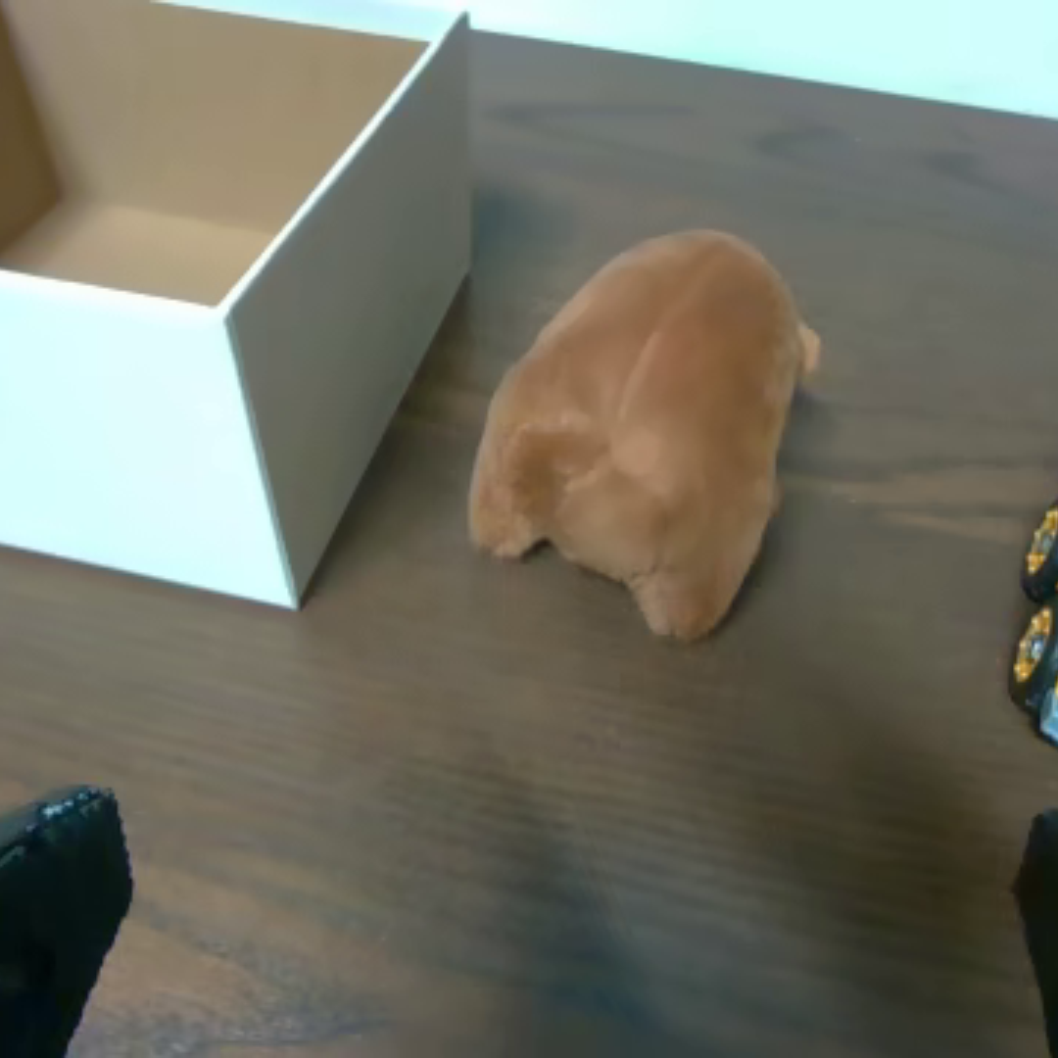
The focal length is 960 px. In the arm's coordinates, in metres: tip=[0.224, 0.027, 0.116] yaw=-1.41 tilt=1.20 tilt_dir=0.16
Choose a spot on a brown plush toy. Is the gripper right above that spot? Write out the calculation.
Brown plush toy: pixel (642, 398)
Spot straight below the gripper: below the image
Offset right in the image ≈ 0.019 m
Offset up in the image ≈ 0.144 m
Image right, in the arm's axes = (cos(yaw), sin(yaw)) = (cos(-1.41), sin(-1.41)) = (0.160, -0.987)
Image up, in the arm's axes = (-sin(yaw), cos(yaw)) = (0.987, 0.160)
Move = offset right × image right + offset up × image up = 0.019 × (0.160, -0.987) + 0.144 × (0.987, 0.160) = (0.145, 0.004) m
Goal = tip + move = (0.224, 0.027) + (0.145, 0.004) = (0.369, 0.031) m
Distance to move = √(0.145² + 0.004²) = 0.145 m
Lined up (within 0.02 m)? 0.145 ≥ 0.02, so no
